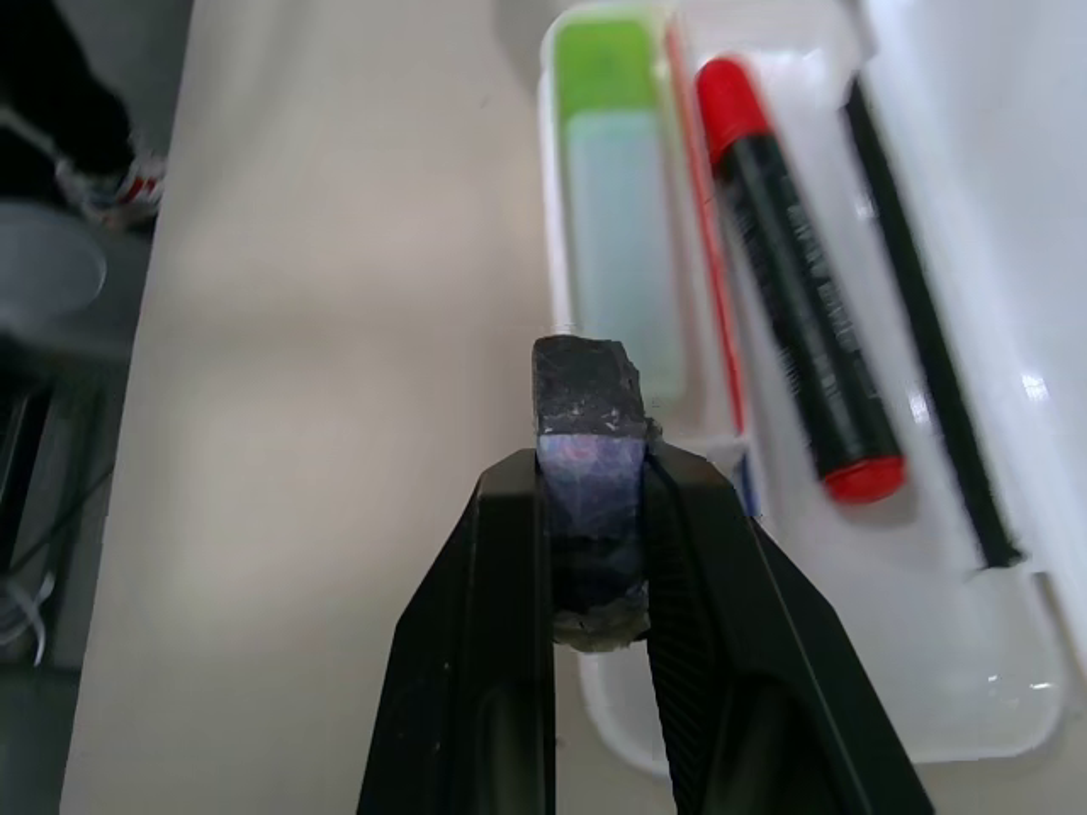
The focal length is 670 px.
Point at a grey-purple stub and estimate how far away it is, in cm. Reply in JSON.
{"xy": [585, 447], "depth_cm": 8.7}
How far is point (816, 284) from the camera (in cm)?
16.1
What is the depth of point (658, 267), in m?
0.174
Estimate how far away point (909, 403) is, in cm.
15.8
